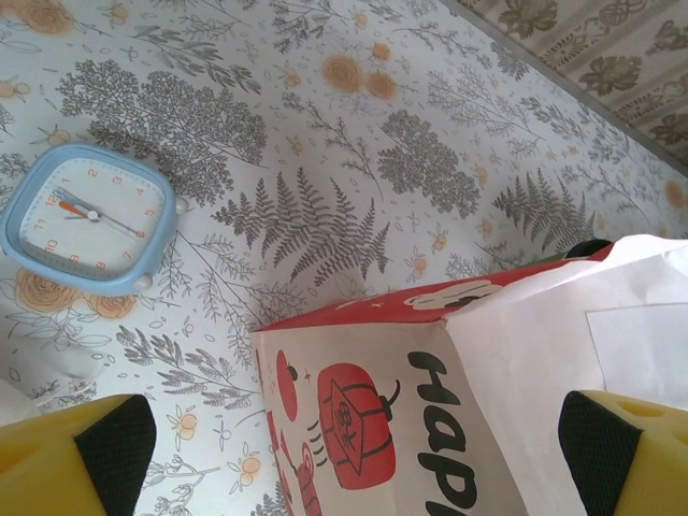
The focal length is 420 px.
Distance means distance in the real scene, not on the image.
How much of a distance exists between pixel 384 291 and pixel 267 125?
181 mm

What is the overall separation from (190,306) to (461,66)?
38.4 centimetres

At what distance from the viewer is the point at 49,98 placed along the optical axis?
0.306 metres

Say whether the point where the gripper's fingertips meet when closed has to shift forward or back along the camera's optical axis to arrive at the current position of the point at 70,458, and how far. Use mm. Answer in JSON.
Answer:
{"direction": "back", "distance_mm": 25}

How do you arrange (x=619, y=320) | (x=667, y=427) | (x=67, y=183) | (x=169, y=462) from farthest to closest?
1. (x=169, y=462)
2. (x=67, y=183)
3. (x=619, y=320)
4. (x=667, y=427)

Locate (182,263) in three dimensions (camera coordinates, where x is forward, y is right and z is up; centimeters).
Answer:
(32.1, -12.7, -0.4)

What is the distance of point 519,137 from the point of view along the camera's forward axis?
1.584 feet

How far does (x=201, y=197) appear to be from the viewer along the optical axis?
0.335 metres

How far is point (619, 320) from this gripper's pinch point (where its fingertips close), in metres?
0.121

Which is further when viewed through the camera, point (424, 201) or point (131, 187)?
point (424, 201)

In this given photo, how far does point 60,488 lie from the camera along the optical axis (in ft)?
0.219

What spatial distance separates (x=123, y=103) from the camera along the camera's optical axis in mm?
325

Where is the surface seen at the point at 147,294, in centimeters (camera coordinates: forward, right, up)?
(30.9, -14.8, -2.6)

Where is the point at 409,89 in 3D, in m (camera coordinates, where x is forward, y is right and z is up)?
(0.434, 0.064, 0.176)

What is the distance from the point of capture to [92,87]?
31.8 centimetres

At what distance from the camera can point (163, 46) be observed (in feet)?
1.129

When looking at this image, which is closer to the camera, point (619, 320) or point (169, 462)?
point (619, 320)

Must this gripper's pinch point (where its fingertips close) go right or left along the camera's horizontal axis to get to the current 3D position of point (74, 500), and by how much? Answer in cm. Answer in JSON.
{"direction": "left", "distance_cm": 4.8}

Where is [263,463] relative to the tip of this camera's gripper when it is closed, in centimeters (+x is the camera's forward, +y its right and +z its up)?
(22.5, -6.6, -12.3)

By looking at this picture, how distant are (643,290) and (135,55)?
1.238 ft

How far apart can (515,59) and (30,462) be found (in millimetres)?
575

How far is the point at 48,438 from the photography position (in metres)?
0.071

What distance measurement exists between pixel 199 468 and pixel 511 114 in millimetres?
474

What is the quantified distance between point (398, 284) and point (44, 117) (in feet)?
1.014

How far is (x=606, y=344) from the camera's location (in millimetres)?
161

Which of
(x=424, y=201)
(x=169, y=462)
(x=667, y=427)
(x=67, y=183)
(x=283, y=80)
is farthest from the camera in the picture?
(x=424, y=201)

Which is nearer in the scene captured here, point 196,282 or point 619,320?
point 619,320
